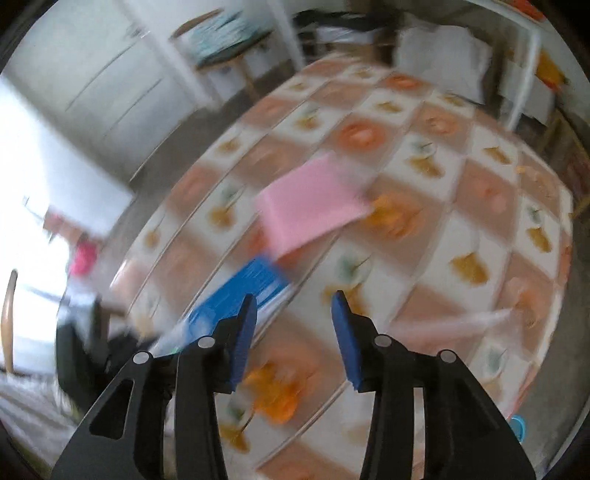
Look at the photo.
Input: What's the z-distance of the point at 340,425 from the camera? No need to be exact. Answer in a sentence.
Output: It's roughly 7 inches from the lens.
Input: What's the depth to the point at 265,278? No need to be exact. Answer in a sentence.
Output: The point at 265,278 sits about 8 inches away.
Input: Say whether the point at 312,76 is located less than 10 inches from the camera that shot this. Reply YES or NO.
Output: NO
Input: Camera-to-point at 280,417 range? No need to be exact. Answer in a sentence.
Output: I'd estimate 7 inches.
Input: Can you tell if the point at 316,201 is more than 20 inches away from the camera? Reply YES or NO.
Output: NO
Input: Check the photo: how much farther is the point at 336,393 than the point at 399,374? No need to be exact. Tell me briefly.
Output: 5 inches farther.
